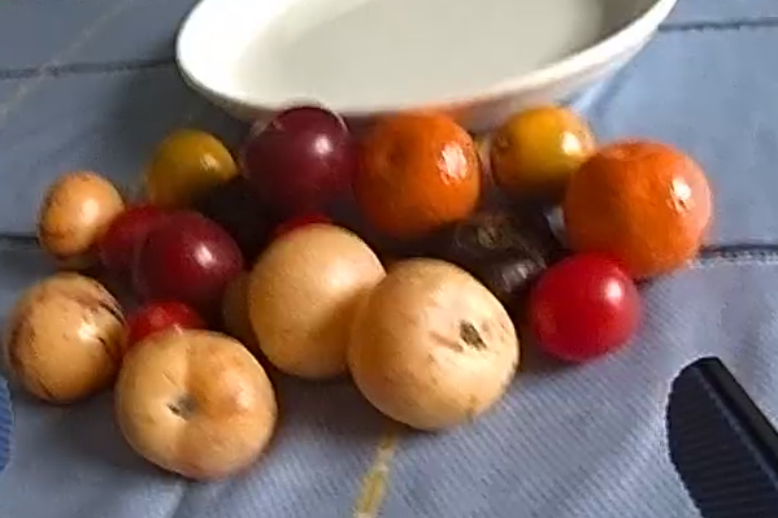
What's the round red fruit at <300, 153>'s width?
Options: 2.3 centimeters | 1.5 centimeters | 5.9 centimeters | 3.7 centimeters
3.7 centimeters
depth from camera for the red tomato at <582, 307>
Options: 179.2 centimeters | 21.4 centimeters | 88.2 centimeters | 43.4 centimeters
21.4 centimeters
